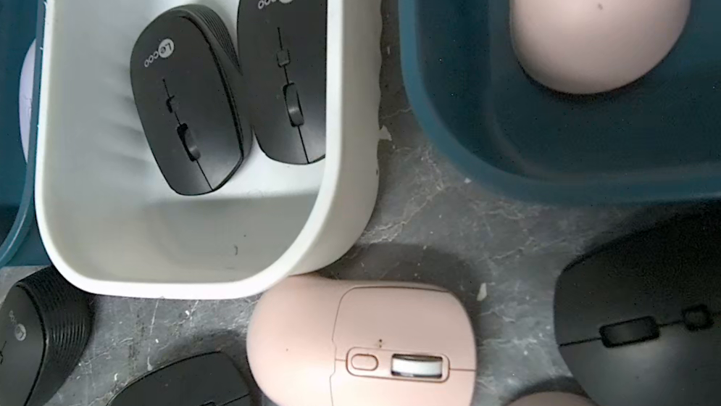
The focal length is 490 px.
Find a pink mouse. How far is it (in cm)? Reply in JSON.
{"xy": [359, 353], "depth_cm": 18.6}
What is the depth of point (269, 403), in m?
0.244
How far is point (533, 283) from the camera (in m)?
0.194
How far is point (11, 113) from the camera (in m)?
0.351
